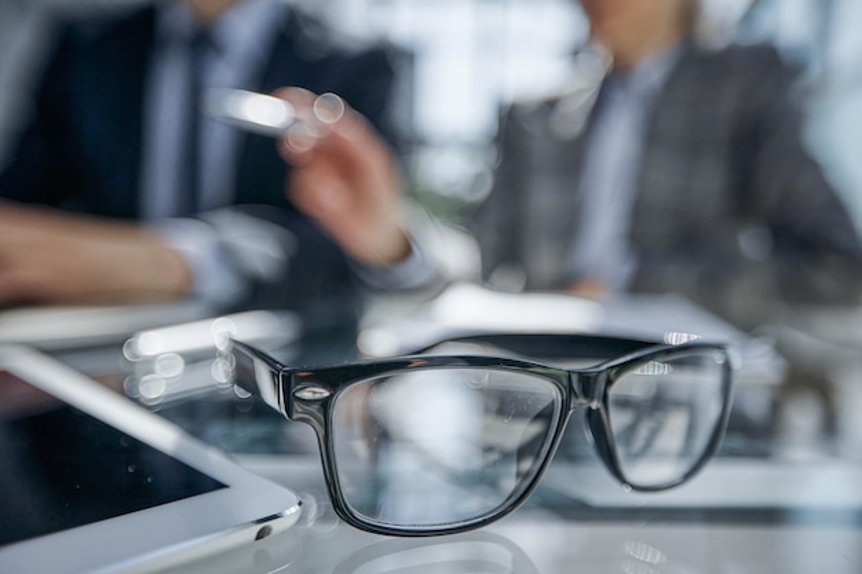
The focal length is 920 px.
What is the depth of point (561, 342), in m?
0.341
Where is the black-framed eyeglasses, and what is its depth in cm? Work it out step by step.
Position in the image: (495, 421)
Endpoints: (238, 384), (730, 401)
Size in the image = √((730 - 238)² + (401 - 384)²) = 492 px
Physical size ≈ 14.3 cm
Depth = focal length · physical size / size in the image = 920 · 14.3 / 492 = 26.7 cm
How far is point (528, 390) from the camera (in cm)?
26.2
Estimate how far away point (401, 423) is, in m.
0.297
